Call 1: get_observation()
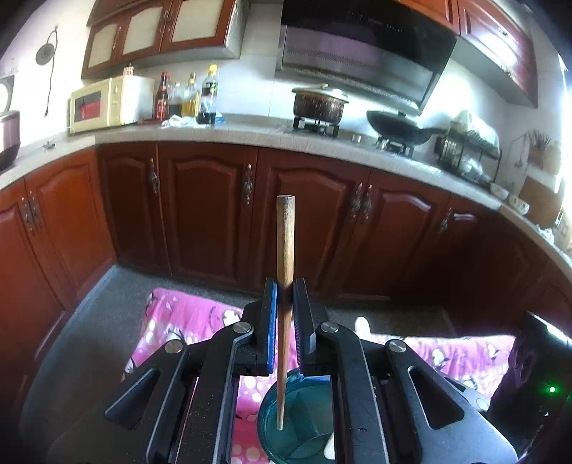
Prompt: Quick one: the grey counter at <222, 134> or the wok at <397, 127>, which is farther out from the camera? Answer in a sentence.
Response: My answer is the wok.

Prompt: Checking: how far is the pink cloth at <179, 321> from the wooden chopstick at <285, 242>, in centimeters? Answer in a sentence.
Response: They're about 28.5 centimeters apart.

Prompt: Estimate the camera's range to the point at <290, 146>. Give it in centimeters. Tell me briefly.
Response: 67.0 centimeters, roughly.

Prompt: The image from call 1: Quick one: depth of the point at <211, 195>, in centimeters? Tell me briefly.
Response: Depth: 78.6 centimeters.

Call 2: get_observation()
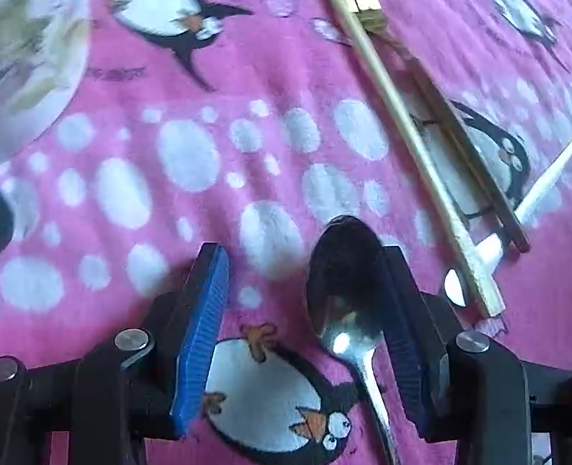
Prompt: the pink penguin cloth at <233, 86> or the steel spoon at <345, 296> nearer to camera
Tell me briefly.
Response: The steel spoon, by the look of it.

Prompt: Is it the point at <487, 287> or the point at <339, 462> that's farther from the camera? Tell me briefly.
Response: Probably the point at <487, 287>.

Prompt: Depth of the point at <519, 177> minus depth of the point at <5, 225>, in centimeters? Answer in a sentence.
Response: The gap is 4.9 centimeters.

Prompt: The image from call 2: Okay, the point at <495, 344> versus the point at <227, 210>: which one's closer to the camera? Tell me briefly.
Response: The point at <495, 344>, I think.

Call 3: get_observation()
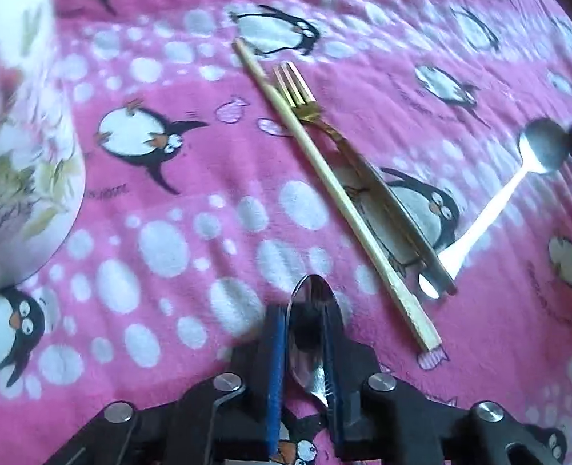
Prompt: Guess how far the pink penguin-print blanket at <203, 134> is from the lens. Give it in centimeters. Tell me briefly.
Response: 15.6 centimeters, roughly.

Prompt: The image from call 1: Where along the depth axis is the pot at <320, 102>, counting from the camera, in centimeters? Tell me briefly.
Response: Around 74.0 centimeters.

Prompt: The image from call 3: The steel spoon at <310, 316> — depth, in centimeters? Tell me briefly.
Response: Estimated at 11.7 centimeters.

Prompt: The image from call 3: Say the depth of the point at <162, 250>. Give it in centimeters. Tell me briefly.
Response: Approximately 13.0 centimeters.

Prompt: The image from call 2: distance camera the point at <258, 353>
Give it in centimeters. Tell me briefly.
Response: Maybe 12.0 centimeters.

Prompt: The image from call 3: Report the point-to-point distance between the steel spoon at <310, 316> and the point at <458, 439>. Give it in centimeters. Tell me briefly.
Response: About 6.6 centimeters apart.

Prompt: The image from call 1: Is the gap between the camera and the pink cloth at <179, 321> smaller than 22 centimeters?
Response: no

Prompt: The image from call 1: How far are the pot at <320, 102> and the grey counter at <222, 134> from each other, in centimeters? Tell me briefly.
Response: Close to 40.0 centimeters.

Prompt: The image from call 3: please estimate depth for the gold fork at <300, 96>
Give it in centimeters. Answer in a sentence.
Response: The depth is 17.4 centimeters.

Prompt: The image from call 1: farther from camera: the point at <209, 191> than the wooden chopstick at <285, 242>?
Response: yes

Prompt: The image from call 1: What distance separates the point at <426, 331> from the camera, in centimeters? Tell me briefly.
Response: Maybe 95.8 centimeters.

